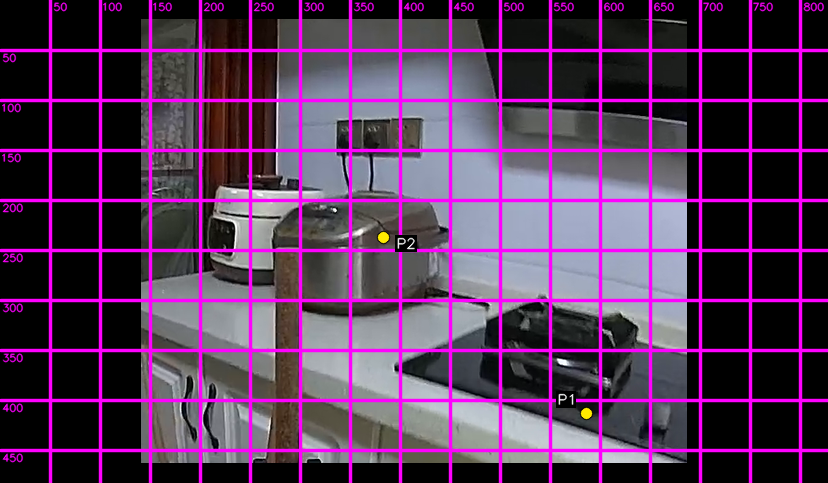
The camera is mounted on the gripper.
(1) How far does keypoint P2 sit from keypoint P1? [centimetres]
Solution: 49.2 cm.
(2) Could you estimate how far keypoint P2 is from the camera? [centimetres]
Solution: 94.3 cm.
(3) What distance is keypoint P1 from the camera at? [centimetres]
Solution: 58.5 cm.
